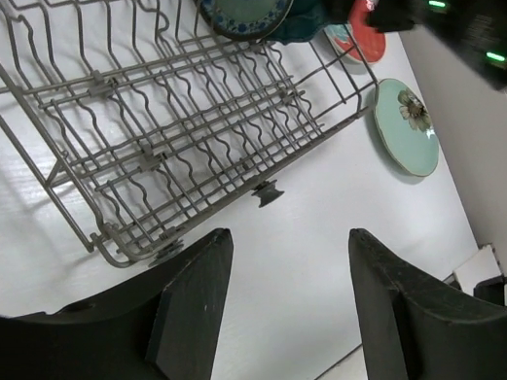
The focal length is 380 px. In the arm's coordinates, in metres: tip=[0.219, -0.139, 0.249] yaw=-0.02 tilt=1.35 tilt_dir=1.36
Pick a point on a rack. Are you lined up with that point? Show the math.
Rack: at (159, 120)
Going straight down, the gripper lands at: (111, 297)
Offset right in the picture ~ 0.015 m
Offset up in the picture ~ 0.183 m
Picture right, in the arm's axes = (cos(yaw), sin(yaw)) = (cos(-0.02), sin(-0.02)) = (1.000, -0.020)
Picture up, in the arm's axes = (-sin(yaw), cos(yaw)) = (0.020, 1.000)
Move = offset right * picture right + offset up * picture up = 0.015 * (1.000, -0.020) + 0.183 * (0.020, 1.000) = (0.019, 0.183) m
New position = tip + move = (0.219, -0.139) + (0.019, 0.183) = (0.238, 0.044) m
Distance to move = sqrt(0.019**2 + 0.183**2) = 0.184 m
Lined up (within 0.02 m)? 0.184 >= 0.02, so no
